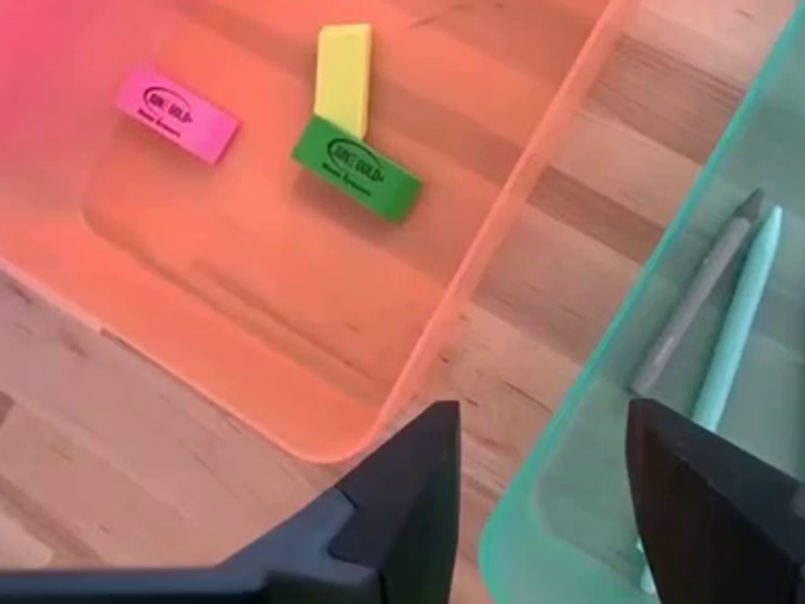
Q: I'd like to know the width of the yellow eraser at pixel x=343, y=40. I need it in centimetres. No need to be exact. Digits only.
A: 2
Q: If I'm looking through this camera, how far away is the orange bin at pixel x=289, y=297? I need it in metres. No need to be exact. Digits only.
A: 0.27
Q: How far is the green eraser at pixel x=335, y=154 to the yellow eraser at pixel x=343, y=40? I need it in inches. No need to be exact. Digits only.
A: 2
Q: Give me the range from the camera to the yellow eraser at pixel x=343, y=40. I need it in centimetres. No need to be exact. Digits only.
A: 27
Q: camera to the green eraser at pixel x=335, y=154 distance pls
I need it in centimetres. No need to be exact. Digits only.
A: 26
